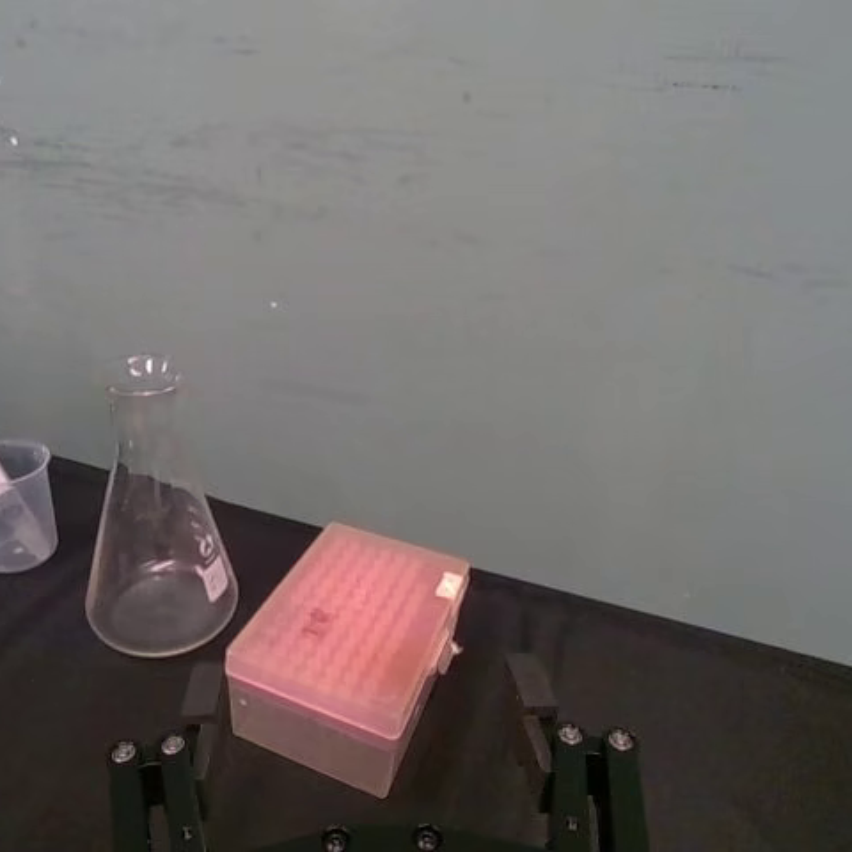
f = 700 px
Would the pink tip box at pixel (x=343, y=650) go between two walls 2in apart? No.
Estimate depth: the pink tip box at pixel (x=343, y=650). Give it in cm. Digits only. 31.8
